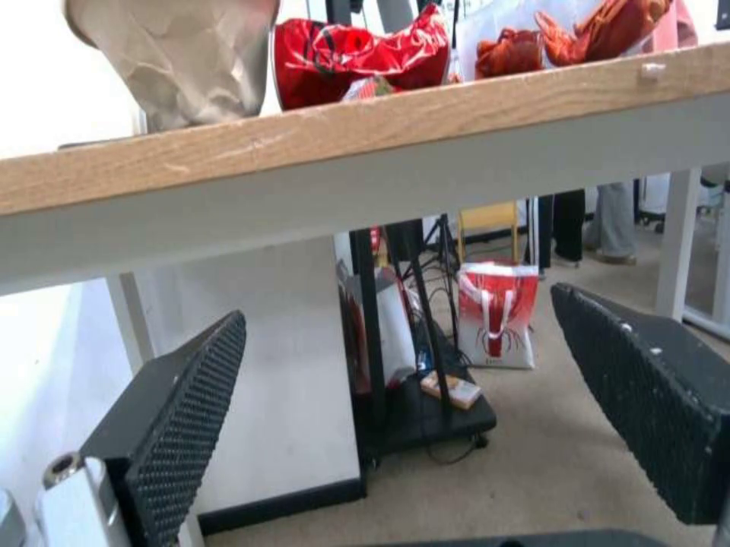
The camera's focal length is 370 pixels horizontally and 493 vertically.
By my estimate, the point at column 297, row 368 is 93.6 cm from the camera.
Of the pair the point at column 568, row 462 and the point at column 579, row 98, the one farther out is the point at column 568, row 462.
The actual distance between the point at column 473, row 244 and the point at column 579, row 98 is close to 292.0 cm.
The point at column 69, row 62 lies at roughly 73.2 cm from the camera.
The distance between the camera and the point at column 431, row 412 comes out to 117.5 cm.
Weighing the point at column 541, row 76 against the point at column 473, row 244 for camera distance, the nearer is the point at column 541, row 76.
